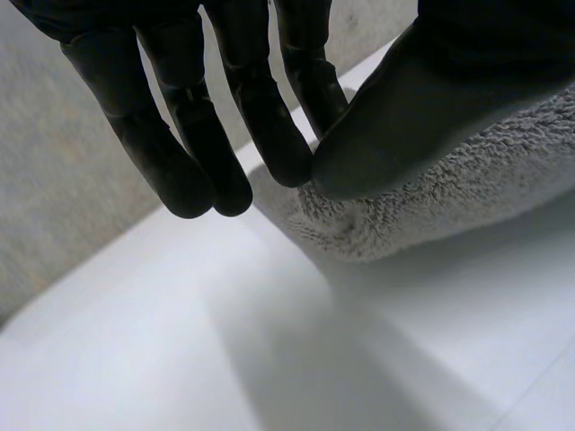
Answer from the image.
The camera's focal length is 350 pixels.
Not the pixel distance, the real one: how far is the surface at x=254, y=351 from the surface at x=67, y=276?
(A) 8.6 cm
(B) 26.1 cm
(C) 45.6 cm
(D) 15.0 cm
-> (C) 45.6 cm
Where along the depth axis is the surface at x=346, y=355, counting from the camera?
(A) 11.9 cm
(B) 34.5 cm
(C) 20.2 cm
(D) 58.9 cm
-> (C) 20.2 cm
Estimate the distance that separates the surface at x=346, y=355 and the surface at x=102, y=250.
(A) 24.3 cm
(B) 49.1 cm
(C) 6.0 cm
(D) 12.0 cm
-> (B) 49.1 cm
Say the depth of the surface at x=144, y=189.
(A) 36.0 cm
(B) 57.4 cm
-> (B) 57.4 cm
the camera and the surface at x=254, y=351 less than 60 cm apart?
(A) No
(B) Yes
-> (B) Yes
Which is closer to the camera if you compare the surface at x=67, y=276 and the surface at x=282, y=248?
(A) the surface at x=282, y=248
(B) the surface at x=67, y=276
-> (A) the surface at x=282, y=248
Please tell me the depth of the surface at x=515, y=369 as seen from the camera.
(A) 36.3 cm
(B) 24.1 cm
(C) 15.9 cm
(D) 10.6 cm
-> (C) 15.9 cm
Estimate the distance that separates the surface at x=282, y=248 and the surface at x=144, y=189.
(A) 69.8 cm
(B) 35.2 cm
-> (B) 35.2 cm
